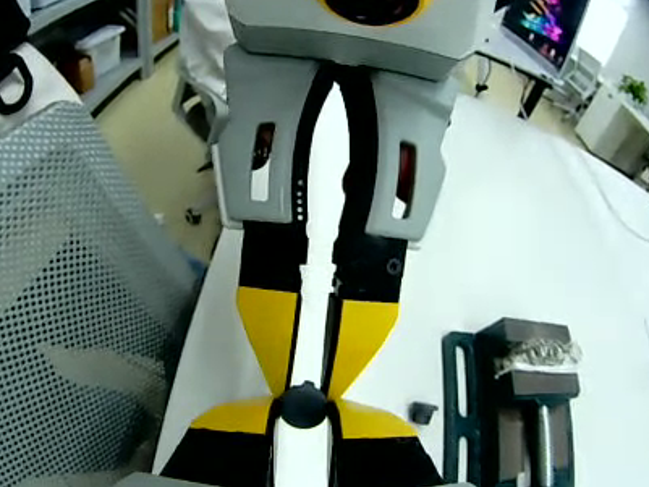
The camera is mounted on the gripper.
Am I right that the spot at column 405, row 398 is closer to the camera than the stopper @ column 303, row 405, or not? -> no
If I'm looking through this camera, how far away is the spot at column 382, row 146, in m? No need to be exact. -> 0.11
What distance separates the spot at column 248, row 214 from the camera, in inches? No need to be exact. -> 4
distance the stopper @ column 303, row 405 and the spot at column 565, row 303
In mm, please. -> 336
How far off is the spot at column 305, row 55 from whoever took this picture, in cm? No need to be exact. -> 10
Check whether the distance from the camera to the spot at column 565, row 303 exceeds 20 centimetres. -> yes
